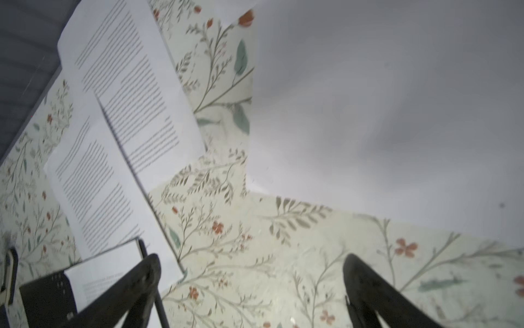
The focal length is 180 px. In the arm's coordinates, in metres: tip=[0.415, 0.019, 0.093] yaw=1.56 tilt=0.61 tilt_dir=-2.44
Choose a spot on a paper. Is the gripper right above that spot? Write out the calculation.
Paper: at (115, 59)
Where the gripper would land: (288, 215)
Gap right in the picture ≈ -0.242 m
Gap up in the picture ≈ 0.178 m
Picture right, in the arm's axes = (cos(yaw), sin(yaw)) = (cos(1.56), sin(1.56)) = (0.011, 1.000)
Picture up, in the arm's axes = (-sin(yaw), cos(yaw)) = (-1.000, 0.011)
Move = gap right * picture right + gap up * picture up = -0.242 * (0.011, 1.000) + 0.178 * (-1.000, 0.011) = (-0.181, -0.240) m
Target = tip + move = (0.415, 0.019) + (-0.181, -0.240) = (0.234, -0.221) m
Length of the move = sqrt((-0.181)^2 + (-0.240)^2) = 0.301 m
Lined up (within 0.02 m)? 0.301 >= 0.02, so no
